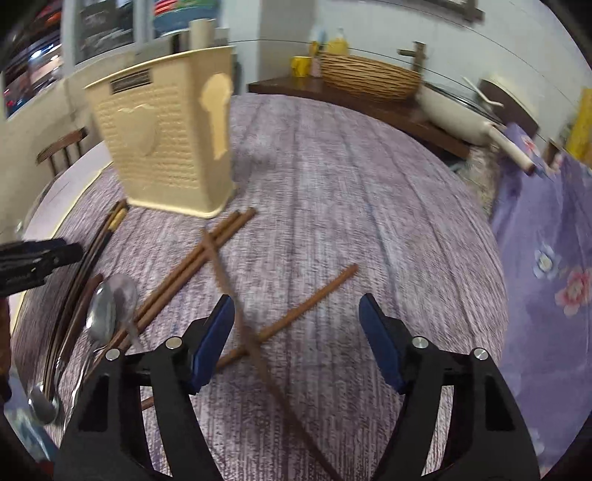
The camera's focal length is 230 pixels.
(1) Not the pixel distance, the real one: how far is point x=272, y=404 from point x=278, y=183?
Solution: Roughly 8.6 inches.
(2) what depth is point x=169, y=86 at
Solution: Roughly 4.4 inches.
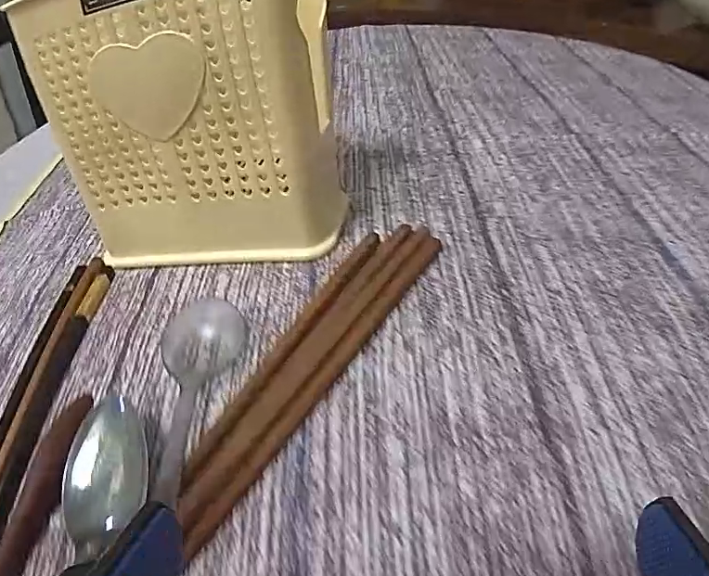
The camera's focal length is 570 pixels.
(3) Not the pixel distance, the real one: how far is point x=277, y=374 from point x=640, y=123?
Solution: Roughly 12.6 inches.
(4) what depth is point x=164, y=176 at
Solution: Roughly 10.1 inches.
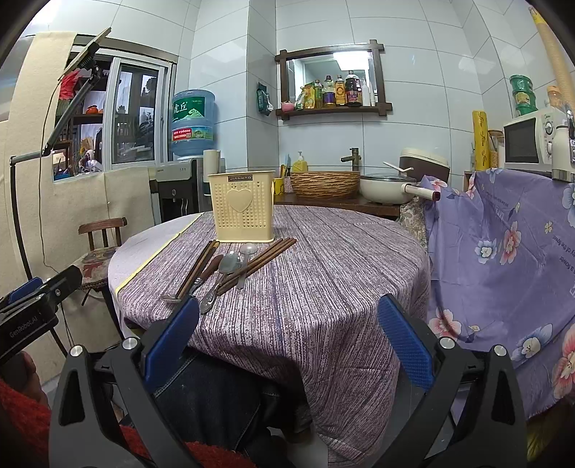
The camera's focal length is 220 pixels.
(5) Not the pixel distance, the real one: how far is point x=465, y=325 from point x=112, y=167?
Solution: Roughly 67.8 inches.
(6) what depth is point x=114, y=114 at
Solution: Roughly 31.7 inches.
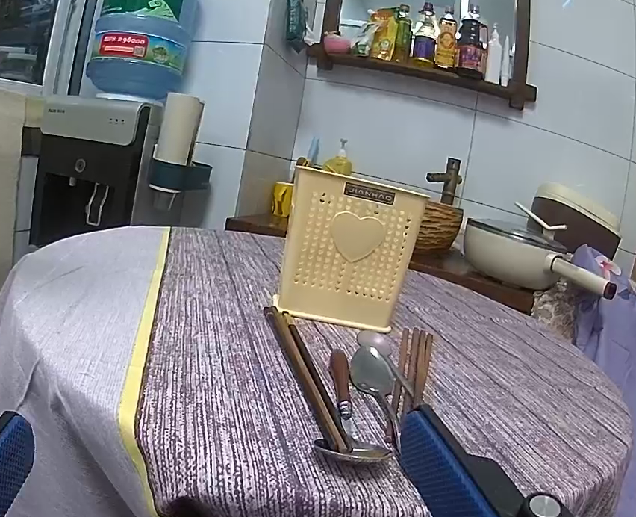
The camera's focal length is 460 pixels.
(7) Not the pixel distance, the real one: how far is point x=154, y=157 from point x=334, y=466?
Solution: Roughly 36.5 inches.
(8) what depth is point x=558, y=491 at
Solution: Roughly 9.7 inches.
